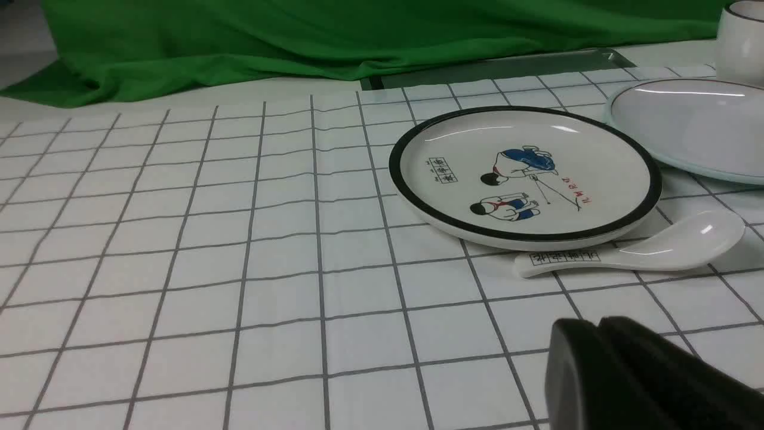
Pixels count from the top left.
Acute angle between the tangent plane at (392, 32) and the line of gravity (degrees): 5 deg
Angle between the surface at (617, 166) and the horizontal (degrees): 29 deg
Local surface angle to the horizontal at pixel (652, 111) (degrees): 26 deg
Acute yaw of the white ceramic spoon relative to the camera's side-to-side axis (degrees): 8 deg
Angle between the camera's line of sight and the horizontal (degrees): 36 deg
